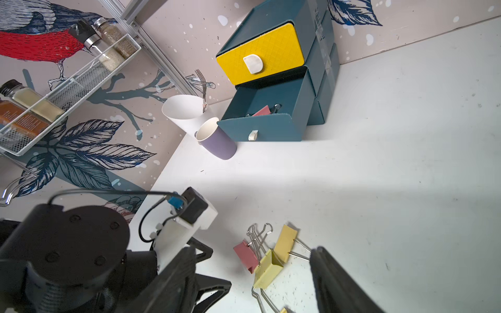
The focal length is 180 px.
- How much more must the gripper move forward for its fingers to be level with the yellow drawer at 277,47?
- 29.5cm
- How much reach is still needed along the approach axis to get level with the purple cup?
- 36.8cm
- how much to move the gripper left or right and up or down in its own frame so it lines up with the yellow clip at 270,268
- 2.8cm right, 17.7cm down
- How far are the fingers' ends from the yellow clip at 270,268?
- 20.9cm
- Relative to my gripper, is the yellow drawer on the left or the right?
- Right
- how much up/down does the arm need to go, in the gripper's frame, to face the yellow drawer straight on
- 10.8cm up
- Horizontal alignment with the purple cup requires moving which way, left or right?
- Left
